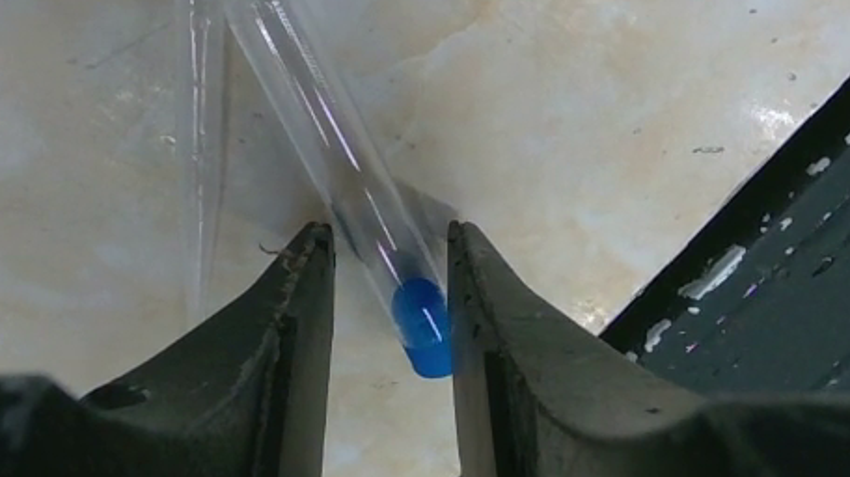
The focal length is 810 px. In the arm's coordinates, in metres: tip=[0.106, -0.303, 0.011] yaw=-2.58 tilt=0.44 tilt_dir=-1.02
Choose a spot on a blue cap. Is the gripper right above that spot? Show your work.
Blue cap: at (418, 299)
Spot straight below the gripper: (389, 232)
Error right in the picture ~ 0.005 m
Error up in the picture ~ -0.011 m
Picture right, in the arm's axes = (cos(yaw), sin(yaw)) = (cos(-2.58), sin(-2.58)) = (-0.846, -0.533)
Picture up, in the arm's axes = (-sin(yaw), cos(yaw)) = (0.533, -0.846)
Move = error right * picture right + error up * picture up = 0.005 * (-0.846, -0.533) + (-0.011) * (0.533, -0.846) = (-0.010, 0.007) m
Target = tip + move = (0.106, -0.303) + (-0.010, 0.007) = (0.096, -0.296) m
Length of the move = sqrt((-0.010)**2 + 0.007**2) = 0.012 m
Lined up (within 0.02 m)? 0.012 < 0.02, so yes
